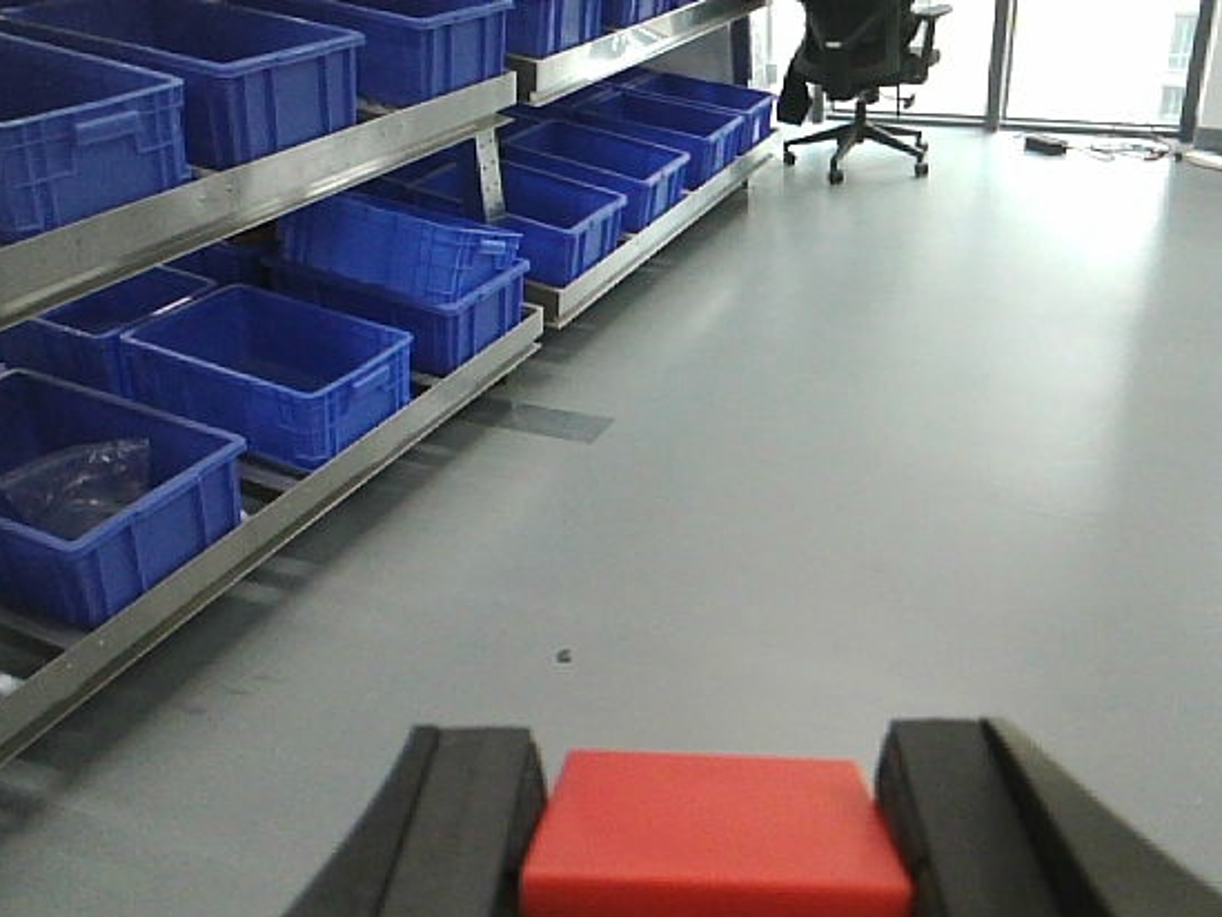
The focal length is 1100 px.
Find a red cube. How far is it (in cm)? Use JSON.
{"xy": [720, 904], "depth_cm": 9.5}
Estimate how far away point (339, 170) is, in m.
1.88
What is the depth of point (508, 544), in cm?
213.4
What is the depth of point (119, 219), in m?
1.48
